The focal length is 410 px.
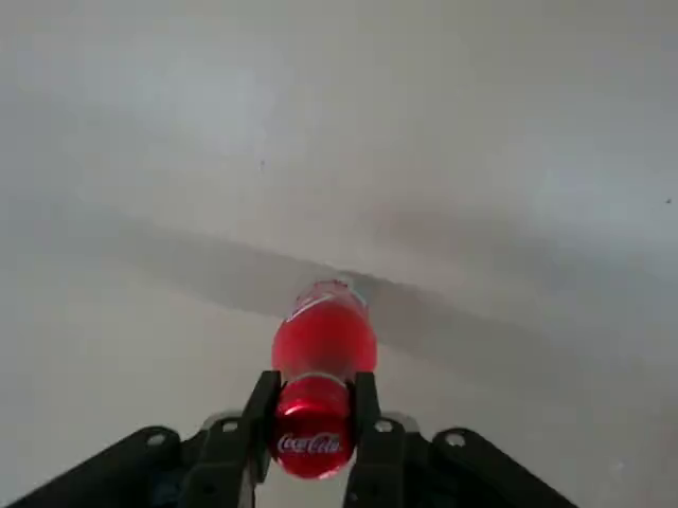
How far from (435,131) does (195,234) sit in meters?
0.197

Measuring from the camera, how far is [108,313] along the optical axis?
34.1cm

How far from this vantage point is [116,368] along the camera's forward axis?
35.2cm

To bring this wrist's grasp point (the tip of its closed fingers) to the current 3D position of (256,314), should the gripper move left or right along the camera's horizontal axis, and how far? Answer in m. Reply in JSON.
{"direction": "left", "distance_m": 0.060}

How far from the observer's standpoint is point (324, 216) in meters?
0.311

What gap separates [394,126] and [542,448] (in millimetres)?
291

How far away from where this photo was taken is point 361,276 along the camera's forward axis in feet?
1.047

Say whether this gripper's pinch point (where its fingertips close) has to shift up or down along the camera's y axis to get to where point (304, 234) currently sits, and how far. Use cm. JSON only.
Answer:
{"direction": "up", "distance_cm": 7.0}

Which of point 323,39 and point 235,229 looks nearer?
point 323,39

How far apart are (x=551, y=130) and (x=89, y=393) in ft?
1.414

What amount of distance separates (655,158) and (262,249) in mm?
291

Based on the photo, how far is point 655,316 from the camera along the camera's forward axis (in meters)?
0.312

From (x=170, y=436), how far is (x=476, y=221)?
256 millimetres

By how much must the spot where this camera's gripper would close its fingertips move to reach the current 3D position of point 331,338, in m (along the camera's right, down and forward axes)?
(0.004, -0.017, 0.020)

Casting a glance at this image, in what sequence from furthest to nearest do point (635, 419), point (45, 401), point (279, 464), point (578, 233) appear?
point (45, 401) → point (635, 419) → point (578, 233) → point (279, 464)

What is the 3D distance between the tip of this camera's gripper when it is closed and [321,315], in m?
0.044

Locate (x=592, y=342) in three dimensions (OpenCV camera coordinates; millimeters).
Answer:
(197, 65, 320)

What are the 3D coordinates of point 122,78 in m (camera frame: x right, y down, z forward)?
(-0.160, -0.133, 0.298)

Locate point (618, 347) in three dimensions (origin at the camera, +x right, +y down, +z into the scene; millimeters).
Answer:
(218, 69, 319)

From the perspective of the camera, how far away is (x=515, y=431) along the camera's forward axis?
342 millimetres

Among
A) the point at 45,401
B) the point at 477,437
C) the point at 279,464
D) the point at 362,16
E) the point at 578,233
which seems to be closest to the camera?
the point at 477,437

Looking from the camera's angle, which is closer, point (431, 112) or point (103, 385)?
point (431, 112)

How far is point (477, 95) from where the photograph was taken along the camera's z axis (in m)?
0.285

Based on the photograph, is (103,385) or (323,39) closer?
(323,39)

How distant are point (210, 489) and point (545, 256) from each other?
29.4cm

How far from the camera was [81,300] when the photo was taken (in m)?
0.340

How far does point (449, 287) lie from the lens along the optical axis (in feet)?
1.040
